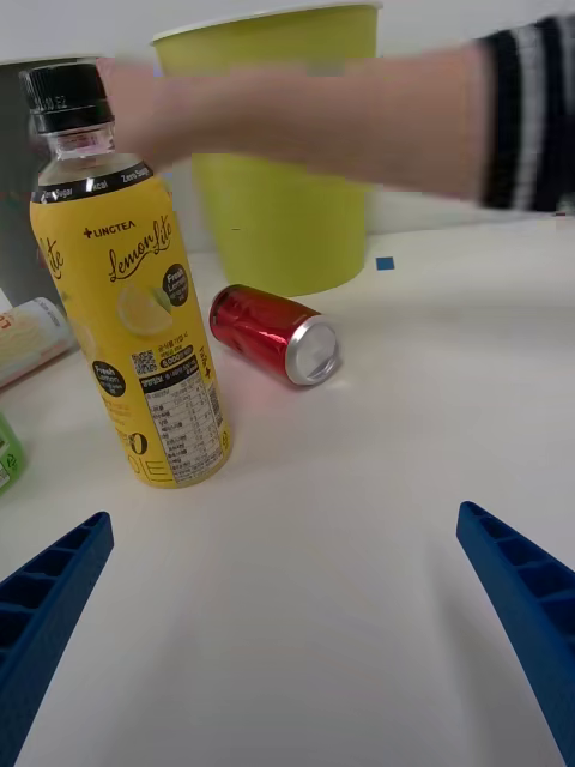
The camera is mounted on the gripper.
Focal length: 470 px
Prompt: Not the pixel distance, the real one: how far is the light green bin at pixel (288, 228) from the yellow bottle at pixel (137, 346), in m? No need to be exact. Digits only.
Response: 0.26

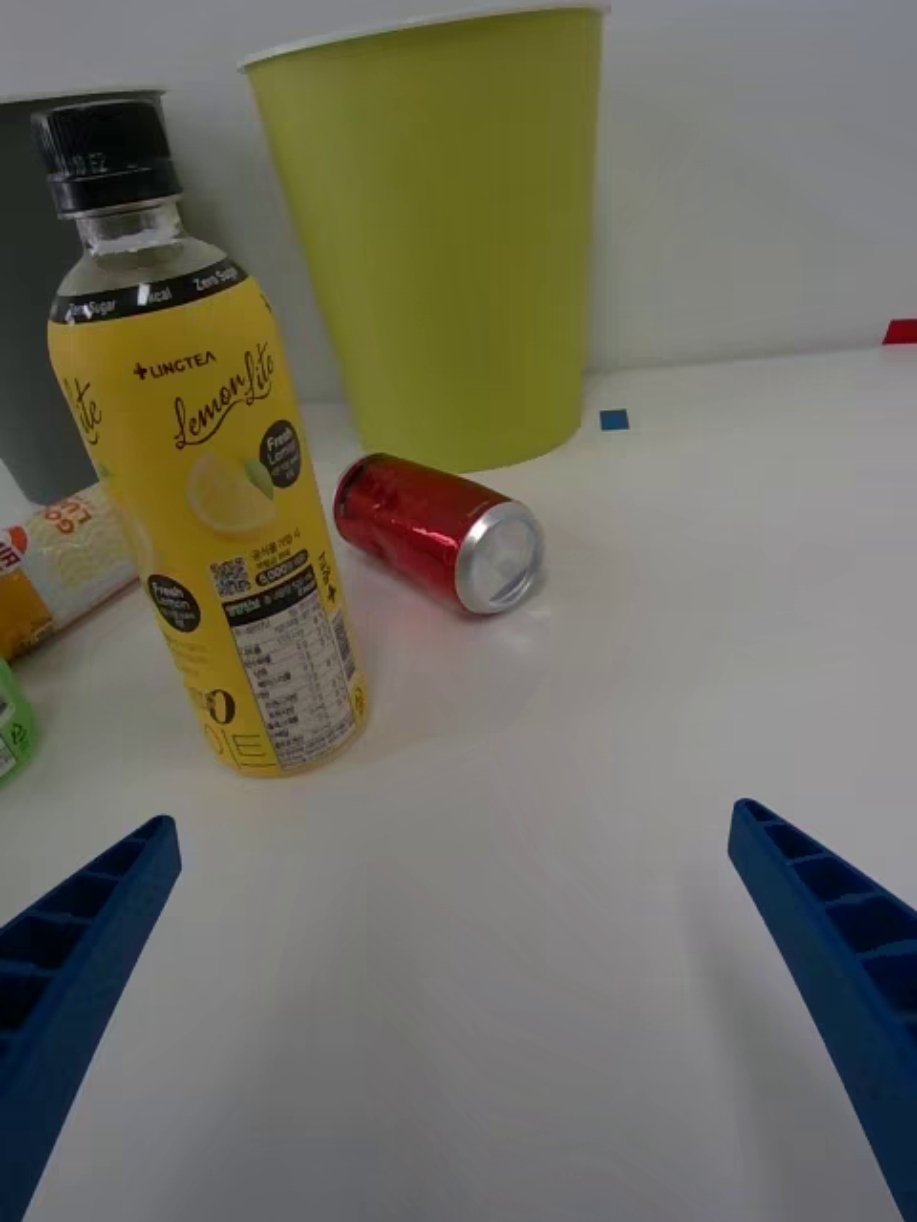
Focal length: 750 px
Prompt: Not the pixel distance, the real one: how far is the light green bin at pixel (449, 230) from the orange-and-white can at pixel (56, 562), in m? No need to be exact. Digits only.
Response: 0.26

